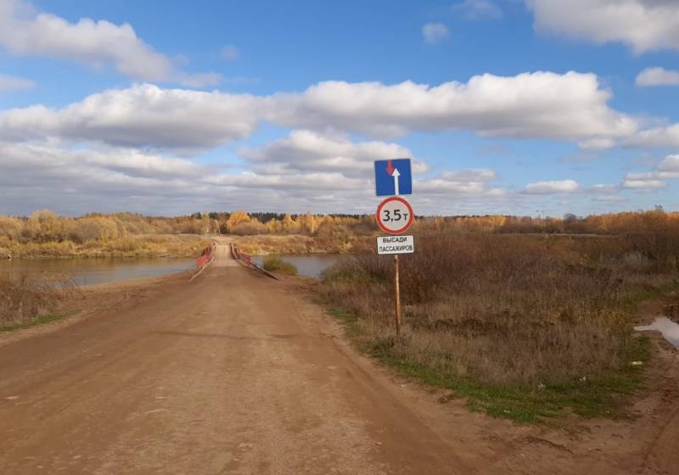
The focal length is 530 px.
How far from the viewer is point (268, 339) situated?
10.6m

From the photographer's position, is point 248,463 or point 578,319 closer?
point 248,463

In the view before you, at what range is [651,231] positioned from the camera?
36.7 metres

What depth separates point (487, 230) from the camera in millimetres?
27922

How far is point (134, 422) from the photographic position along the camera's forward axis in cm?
552

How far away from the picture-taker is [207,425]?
5492 mm

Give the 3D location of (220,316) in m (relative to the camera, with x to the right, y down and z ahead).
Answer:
(-3.11, 2.07, 13.81)

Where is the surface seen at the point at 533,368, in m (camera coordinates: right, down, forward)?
(3.00, 2.03, 8.20)

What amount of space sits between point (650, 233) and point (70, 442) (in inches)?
1490

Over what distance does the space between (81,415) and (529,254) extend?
68.8ft

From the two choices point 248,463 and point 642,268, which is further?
point 642,268

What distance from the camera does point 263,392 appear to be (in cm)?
682

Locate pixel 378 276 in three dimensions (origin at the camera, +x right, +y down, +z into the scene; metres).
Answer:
(1.55, 1.55, 21.22)

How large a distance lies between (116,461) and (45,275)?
16.7m

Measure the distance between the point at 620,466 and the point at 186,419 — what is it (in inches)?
169

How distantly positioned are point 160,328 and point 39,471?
7.69 meters

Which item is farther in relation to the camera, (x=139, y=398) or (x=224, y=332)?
(x=224, y=332)

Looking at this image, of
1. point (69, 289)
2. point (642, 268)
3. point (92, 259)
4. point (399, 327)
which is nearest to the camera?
point (399, 327)

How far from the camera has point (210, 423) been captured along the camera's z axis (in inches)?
218

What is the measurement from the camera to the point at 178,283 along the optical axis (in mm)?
25391

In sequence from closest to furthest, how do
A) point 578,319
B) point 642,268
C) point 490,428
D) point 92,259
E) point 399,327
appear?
point 490,428 < point 399,327 < point 578,319 < point 642,268 < point 92,259

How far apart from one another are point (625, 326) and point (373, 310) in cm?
589

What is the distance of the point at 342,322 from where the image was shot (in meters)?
13.2
